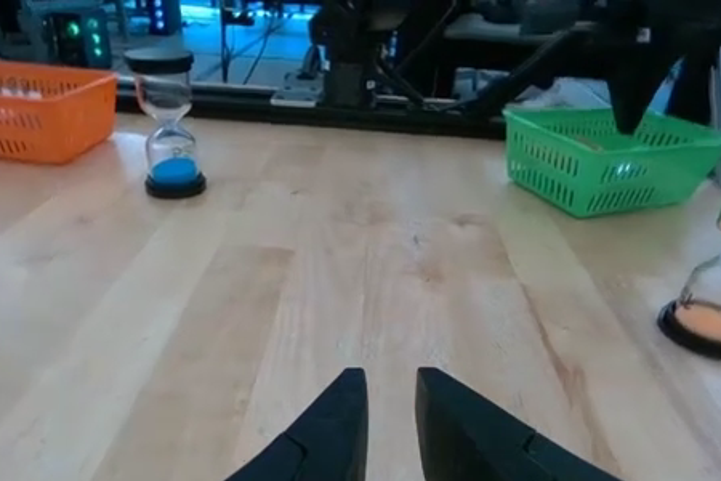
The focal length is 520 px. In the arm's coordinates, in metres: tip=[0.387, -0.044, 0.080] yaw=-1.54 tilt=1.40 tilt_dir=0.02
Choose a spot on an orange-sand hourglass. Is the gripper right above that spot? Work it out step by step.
Orange-sand hourglass: pixel (720, 274)
Going straight down, the gripper lands: below the picture
Gap right in the picture ~ 0.182 m
Gap up in the picture ~ 0.142 m
Picture right, in the arm's axes = (cos(yaw), sin(yaw)) = (cos(-1.54), sin(-1.54)) = (0.031, -1.000)
Picture up, in the arm's axes = (-sin(yaw), cos(yaw)) = (1.000, 0.031)
Move = gap right * picture right + gap up * picture up = 0.182 * (0.031, -1.000) + 0.142 * (1.000, 0.031) = (0.148, -0.178) m
Target = tip + move = (0.387, -0.044) + (0.148, -0.178) = (0.535, -0.222) m
Distance to move = sqrt(0.148**2 + (-0.178)**2) = 0.231 m
Lined up (within 0.02 m)? 0.231 >= 0.02, so no
